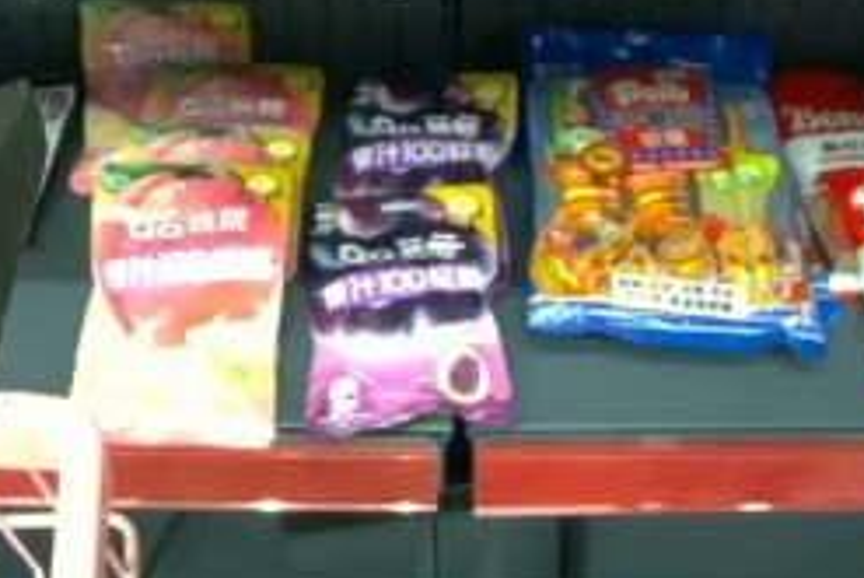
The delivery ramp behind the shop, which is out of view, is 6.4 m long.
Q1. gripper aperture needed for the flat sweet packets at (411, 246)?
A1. 98 mm

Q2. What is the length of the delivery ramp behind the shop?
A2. 6.4 m

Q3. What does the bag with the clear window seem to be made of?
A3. It seems to be made of plastic.

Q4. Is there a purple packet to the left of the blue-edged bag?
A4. Yes, a purple packet is to the left of the blue-edged bag.

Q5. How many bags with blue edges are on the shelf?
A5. Just one

